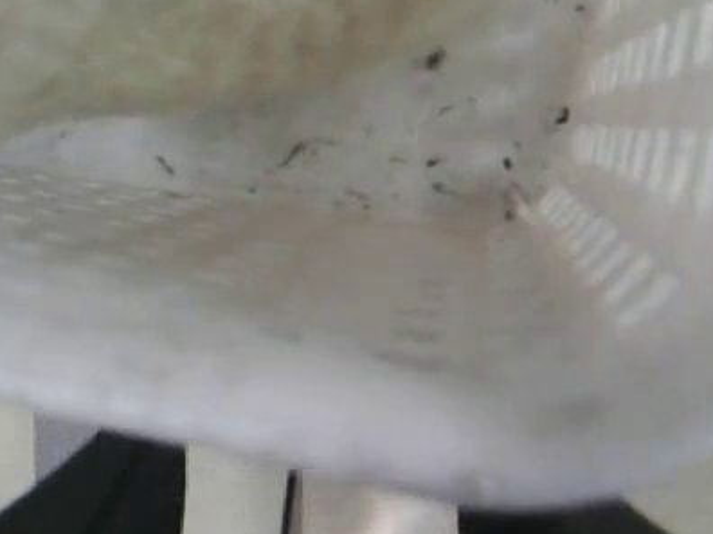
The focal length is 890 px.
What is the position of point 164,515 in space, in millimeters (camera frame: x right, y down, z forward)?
(-23, 29, 104)

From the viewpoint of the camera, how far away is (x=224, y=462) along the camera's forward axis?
15.3 cm

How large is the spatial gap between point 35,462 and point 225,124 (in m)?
0.07

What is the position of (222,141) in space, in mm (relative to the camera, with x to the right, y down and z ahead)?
(-22, -21, 146)

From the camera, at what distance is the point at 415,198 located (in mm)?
142

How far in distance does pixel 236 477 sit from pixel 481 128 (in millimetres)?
72

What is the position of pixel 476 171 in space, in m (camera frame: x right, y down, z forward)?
(0.019, -0.015, 0.141)

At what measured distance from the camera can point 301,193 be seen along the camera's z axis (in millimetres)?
145

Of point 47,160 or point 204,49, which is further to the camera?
point 47,160

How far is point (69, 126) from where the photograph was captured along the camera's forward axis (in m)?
0.15

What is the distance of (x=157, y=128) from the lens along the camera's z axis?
0.15m

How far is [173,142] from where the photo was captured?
5.79 inches

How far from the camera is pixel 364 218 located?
0.466ft

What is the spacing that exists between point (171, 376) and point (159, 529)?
0.173ft

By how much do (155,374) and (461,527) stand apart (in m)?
0.07

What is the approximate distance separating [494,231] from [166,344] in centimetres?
8.6

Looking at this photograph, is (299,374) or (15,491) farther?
(15,491)

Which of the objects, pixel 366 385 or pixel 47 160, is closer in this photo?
pixel 366 385

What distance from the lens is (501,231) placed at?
0.14 metres

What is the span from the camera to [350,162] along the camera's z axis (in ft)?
0.47

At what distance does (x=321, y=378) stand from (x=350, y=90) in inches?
3.65
